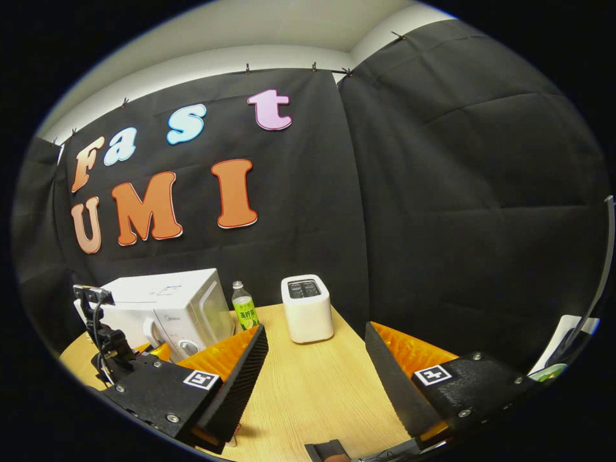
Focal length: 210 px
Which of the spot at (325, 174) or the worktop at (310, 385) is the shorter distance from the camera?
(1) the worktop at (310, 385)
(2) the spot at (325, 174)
(1)
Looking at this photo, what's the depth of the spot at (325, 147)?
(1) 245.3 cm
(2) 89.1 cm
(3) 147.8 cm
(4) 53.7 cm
(2)
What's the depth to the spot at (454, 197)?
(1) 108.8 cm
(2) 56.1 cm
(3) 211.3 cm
(2)
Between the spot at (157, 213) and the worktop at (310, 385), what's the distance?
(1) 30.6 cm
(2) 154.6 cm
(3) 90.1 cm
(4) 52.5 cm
(3)
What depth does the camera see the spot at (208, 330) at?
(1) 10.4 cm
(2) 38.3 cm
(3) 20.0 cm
(2)
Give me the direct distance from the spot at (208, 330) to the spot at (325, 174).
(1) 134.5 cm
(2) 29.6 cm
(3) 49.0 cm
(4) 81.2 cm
(4)
